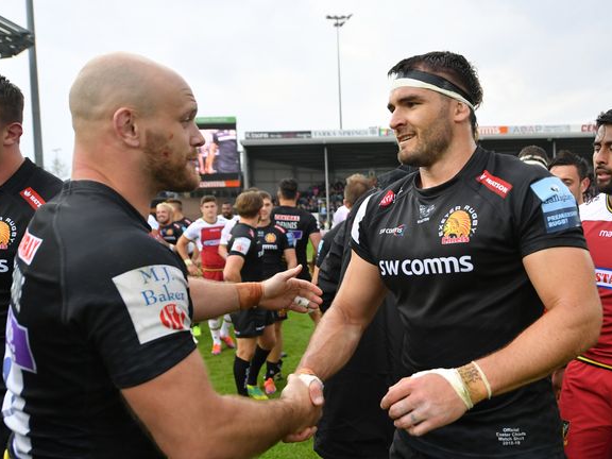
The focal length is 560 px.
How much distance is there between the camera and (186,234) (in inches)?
422

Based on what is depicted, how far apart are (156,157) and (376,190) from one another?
1.56 meters

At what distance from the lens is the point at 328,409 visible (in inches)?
128

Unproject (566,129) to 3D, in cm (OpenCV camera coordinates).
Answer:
(2024, -780, 4202)

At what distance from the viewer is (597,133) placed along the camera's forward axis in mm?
3797

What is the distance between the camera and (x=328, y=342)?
2.62 m

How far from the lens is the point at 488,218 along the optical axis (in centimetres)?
218

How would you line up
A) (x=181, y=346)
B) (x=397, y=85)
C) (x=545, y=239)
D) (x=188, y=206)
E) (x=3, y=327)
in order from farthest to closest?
1. (x=188, y=206)
2. (x=3, y=327)
3. (x=397, y=85)
4. (x=545, y=239)
5. (x=181, y=346)

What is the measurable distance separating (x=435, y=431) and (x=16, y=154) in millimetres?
2648

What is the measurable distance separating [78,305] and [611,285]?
10.3ft

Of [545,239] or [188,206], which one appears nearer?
[545,239]

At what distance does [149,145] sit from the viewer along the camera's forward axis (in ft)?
6.07

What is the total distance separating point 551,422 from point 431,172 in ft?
3.85

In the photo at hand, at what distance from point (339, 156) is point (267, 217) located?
42.9 metres

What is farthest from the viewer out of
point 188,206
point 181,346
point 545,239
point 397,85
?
point 188,206

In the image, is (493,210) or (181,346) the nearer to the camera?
(181,346)

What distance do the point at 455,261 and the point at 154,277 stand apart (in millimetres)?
1206

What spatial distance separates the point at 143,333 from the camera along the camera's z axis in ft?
5.03

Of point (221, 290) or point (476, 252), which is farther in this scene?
point (221, 290)

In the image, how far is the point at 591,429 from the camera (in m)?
3.30

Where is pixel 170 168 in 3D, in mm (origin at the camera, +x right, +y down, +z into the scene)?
(-455, -206, 1915)

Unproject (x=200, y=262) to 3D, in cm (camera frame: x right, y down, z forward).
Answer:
(-211, 67, 1137)

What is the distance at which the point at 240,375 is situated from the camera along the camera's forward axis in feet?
22.5
